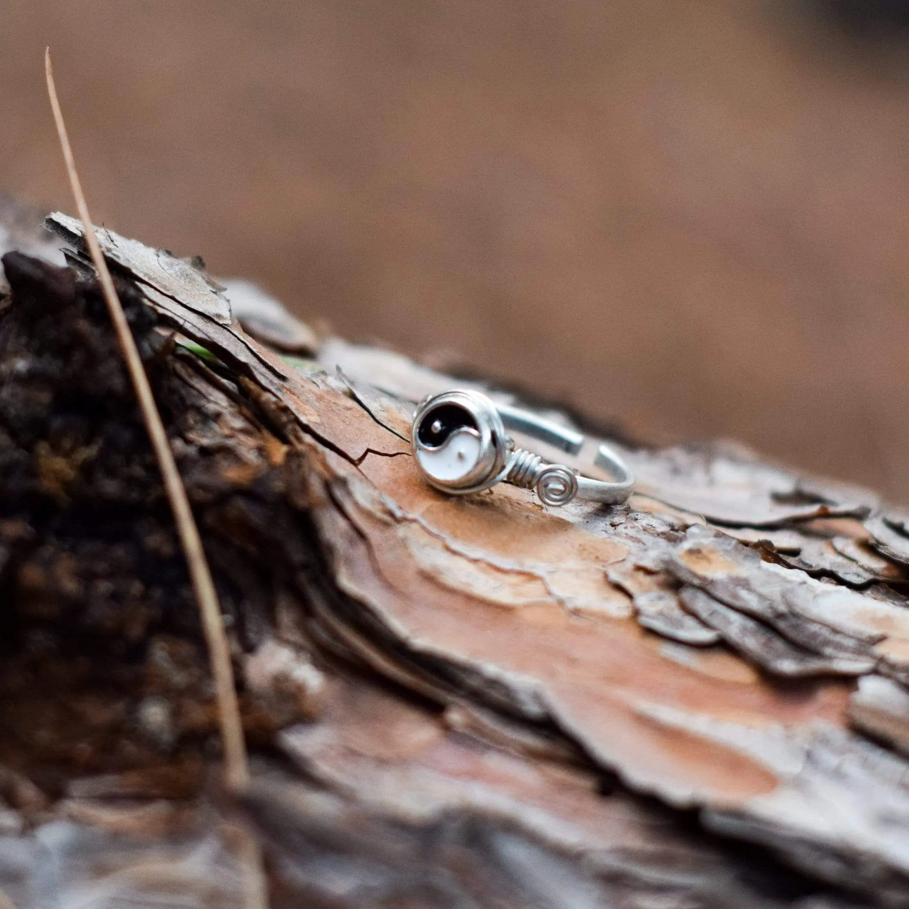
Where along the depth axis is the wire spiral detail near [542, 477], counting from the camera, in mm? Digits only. 111
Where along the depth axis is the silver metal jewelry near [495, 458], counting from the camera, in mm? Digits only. 108
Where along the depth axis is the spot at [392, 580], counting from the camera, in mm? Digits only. 94
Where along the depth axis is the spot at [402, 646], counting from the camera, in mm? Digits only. 90
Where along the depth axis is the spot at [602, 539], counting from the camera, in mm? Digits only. 106
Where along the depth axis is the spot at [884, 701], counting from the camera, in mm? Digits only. 90
